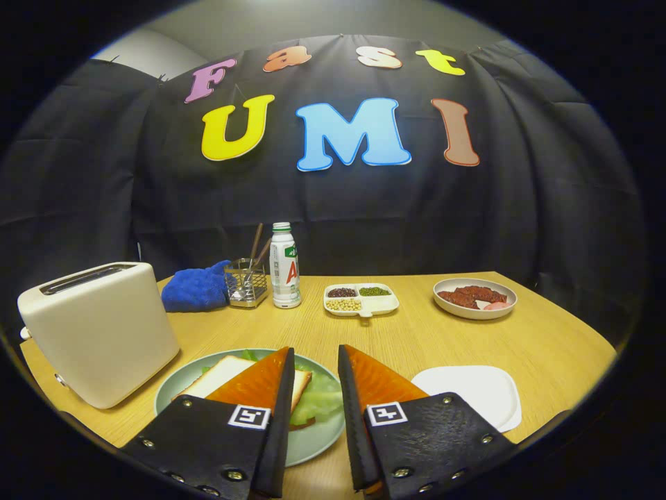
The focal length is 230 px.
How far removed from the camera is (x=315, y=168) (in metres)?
0.678

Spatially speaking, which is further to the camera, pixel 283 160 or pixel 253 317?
pixel 283 160

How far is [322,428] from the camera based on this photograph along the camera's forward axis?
14.8cm

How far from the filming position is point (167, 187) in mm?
723

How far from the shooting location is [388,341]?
0.339 metres

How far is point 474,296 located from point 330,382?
43.6 cm

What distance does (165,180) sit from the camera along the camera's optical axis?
72.0 cm

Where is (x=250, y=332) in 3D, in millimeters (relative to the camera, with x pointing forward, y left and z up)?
(364, 148, -169)

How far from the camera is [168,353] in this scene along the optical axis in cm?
22.4

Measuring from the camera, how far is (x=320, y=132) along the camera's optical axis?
657 mm

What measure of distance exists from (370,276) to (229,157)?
2.222 ft

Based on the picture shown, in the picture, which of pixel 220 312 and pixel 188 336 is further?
pixel 220 312

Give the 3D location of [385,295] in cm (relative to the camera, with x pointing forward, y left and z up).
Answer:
(51.3, -12.4, -12.1)

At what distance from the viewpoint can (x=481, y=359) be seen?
25.0 centimetres

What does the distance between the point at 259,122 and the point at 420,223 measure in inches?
26.94

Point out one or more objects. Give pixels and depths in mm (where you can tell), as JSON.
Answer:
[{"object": "green plate", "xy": [311, 451]}, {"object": "toaster", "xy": [100, 330]}, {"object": "bread slice", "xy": [217, 375]}, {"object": "lettuce", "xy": [321, 399], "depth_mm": 180}]

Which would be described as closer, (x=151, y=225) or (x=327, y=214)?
(x=327, y=214)

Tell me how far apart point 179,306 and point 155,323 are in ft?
0.744
